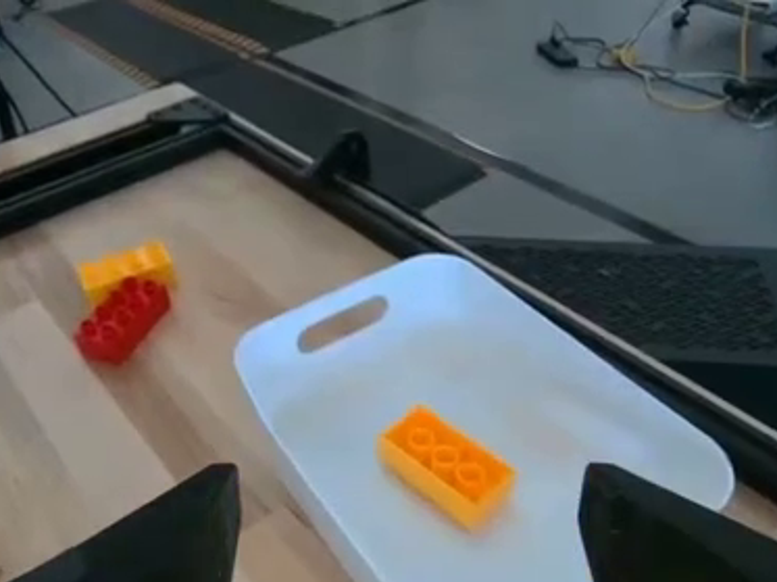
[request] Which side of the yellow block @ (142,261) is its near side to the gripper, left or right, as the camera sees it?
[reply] Right.
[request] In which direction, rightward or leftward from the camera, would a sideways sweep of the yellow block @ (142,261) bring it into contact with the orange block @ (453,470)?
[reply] Rightward.
